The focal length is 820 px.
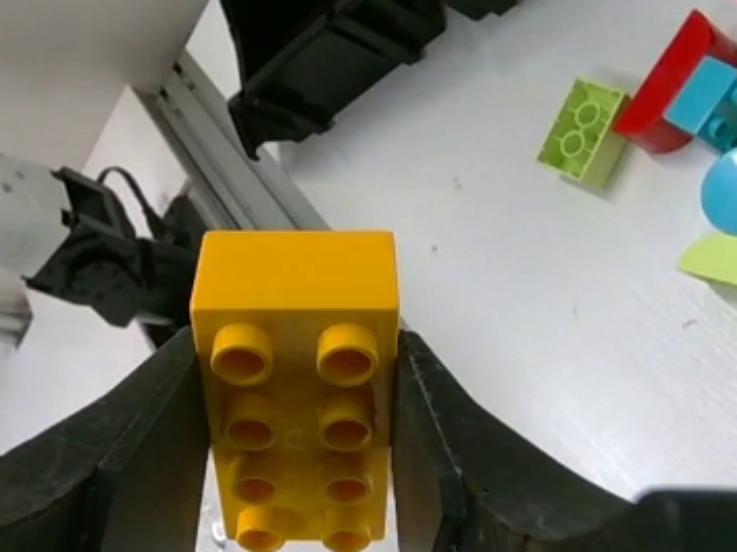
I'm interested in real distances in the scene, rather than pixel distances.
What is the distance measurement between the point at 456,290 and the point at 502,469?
1.269ft

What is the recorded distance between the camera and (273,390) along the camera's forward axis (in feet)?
0.43

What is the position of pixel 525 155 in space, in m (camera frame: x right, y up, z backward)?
(0.086, 0.067, -0.453)

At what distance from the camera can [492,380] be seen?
0.44 metres

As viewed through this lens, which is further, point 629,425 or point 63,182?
point 63,182

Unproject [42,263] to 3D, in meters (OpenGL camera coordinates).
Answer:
(-0.212, 0.008, -0.522)

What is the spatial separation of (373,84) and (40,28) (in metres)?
0.38

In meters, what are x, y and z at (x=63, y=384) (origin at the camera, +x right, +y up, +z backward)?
(-0.303, -0.107, -0.802)

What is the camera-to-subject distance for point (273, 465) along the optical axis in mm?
143

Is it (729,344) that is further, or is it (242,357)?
(729,344)

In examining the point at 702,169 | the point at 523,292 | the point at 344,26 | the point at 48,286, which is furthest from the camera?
the point at 48,286

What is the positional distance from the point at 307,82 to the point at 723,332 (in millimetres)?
300

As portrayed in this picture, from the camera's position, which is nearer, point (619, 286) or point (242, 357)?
point (242, 357)

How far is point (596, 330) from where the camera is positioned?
40.3 cm

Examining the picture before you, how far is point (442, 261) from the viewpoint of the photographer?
48.2 cm

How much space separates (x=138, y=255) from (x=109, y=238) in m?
0.03

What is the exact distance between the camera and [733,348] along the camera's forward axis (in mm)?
354

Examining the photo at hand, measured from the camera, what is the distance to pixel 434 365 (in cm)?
12.4

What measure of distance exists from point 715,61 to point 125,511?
33.7cm

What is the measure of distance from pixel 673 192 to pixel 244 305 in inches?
12.32

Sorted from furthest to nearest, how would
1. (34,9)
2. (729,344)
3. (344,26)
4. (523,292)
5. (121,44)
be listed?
(121,44) → (34,9) → (344,26) → (523,292) → (729,344)

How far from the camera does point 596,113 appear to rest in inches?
15.69

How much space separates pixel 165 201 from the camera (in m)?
0.72
